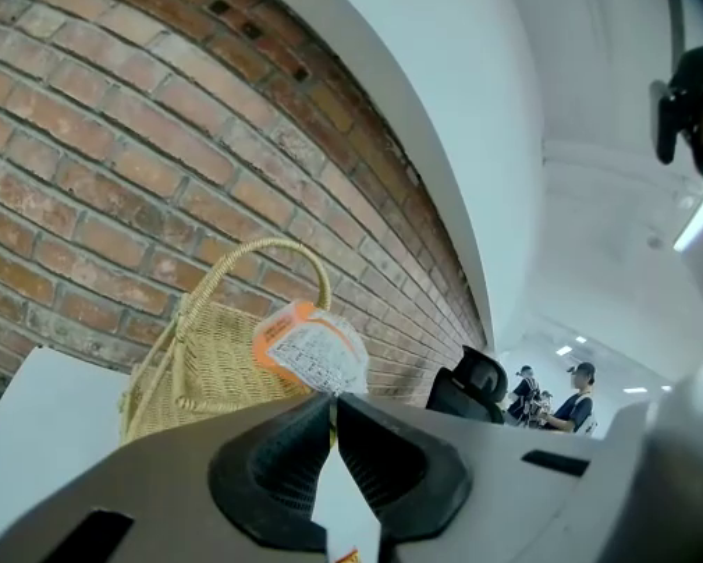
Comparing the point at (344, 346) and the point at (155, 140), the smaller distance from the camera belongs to the point at (344, 346).
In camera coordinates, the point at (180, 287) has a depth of 0.278 metres.
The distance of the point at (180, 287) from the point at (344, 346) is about 0.317 metres.
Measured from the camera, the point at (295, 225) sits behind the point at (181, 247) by 0.119 metres.
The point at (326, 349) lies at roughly 0.113 metres from the camera.
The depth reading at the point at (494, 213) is 0.679 metres.
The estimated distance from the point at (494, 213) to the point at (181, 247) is 0.902 metres.
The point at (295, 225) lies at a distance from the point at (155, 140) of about 0.272 metres.
